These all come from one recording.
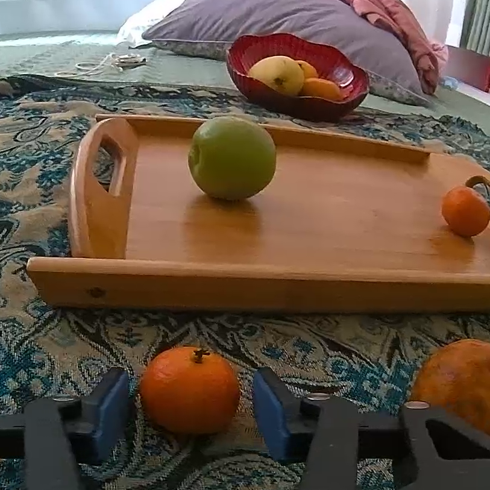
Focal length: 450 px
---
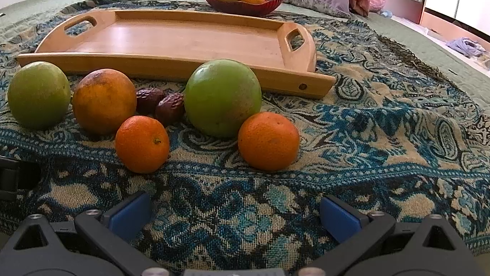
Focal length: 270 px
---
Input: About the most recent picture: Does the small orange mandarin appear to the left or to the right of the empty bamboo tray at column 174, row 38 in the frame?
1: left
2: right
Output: 2: right
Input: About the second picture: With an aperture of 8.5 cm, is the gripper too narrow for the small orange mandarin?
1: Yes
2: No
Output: 2: No
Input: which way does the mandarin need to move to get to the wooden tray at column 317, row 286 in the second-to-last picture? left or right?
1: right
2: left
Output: 1: right
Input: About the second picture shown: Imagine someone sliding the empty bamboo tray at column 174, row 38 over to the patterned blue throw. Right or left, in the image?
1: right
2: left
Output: 1: right
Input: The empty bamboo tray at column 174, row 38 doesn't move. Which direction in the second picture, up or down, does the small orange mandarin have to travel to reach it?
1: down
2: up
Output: 2: up
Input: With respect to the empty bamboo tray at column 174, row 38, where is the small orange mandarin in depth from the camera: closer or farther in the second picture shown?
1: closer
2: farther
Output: 1: closer
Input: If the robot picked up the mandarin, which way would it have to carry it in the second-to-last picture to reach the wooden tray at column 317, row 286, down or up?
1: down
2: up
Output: 2: up
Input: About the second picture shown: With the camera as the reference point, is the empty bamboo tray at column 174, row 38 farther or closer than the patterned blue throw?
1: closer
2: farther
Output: 2: farther
